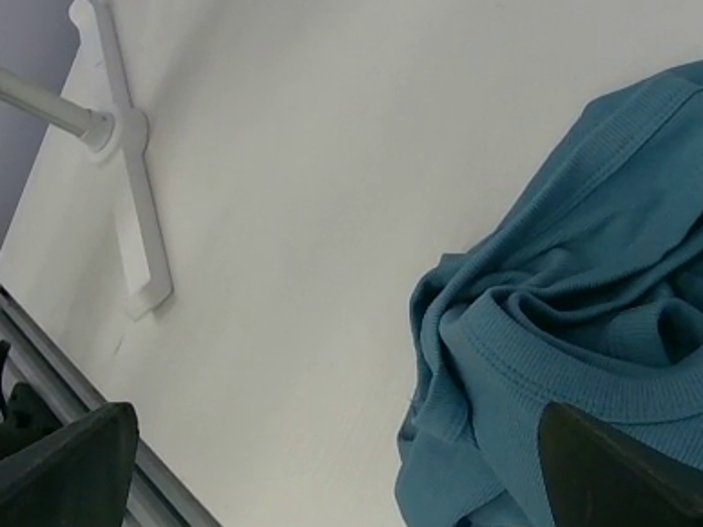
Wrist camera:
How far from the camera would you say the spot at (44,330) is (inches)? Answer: 25.6 inches
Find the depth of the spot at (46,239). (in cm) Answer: 69.5 centimetres
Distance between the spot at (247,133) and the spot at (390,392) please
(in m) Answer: 0.236 metres
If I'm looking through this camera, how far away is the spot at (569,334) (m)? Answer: 0.275 metres
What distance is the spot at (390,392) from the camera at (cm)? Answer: 38.1 centimetres
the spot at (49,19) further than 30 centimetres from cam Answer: Yes
